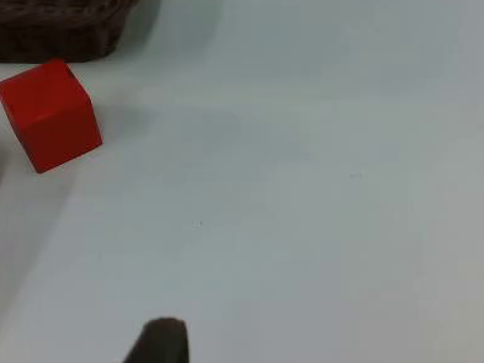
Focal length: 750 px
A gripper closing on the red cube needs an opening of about 0.05 metres.
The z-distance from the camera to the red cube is 0.49 metres.
